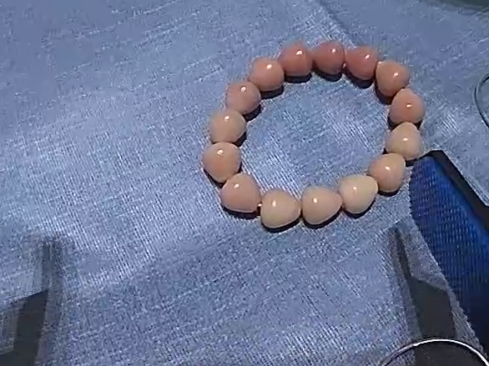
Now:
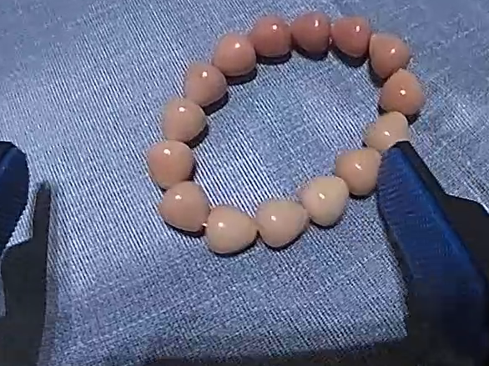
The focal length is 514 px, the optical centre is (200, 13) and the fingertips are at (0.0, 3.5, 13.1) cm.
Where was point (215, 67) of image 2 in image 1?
[252, 83]
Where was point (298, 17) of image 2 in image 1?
[317, 45]
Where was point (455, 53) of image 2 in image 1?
[445, 75]
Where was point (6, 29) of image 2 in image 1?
[61, 49]
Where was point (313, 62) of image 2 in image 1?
[329, 81]
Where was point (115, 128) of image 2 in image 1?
[168, 134]
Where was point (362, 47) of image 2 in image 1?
[370, 71]
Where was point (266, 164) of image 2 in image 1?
[294, 161]
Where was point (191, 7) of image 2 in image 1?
[228, 35]
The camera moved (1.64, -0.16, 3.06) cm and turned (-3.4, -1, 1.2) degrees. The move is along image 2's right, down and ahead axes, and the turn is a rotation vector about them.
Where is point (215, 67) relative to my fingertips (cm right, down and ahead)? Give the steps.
In image 1: (252, 83)
Lens distortion: small
Without the rotation = (252, 83) rotated by (3.4, 1, -1.2) degrees = (262, 51)
Shift in x = 262 - 215 = 47 px
Pixels from centre = 262 - 200 = 62 px
Depth = (focal length * move right - pixels from centre * move ahead) / shift = (514 * 1.64 - 62 * 3.06) / 47 = (842.96 - 189.72) / 47 = 653.24 / 47 = 13.9 cm
Right of the camera = (x - centre x) * depth / focal length = (215 - 200) * 13.9 / 514 = 0.4 cm
Down from the camera = (y - centre y) * depth / focal length = (67 - 13) * 13.9 / 514 = 1.5 cm
Offset = (right, down, depth) - fingertips = (0.4, 1.5, 13.9) - (0.0, 3.5, 13.1) = (0.4, -2.0, 0.8) cm
Between the fingers? maybe
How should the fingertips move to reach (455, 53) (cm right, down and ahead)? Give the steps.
In image 1: (445, 75)
Lens distortion: too large to triangulate
Estimated depth: about 14.5 cm
Right of the camera: about 7.9 cm
Down from the camera: about 1.3 cm
Offset = (right, down, depth) - fingertips = (7.9, 1.3, 14.5) - (0.0, 3.5, 13.1) = (7.9, -2.2, 1.4) cm
Between the fingers? no
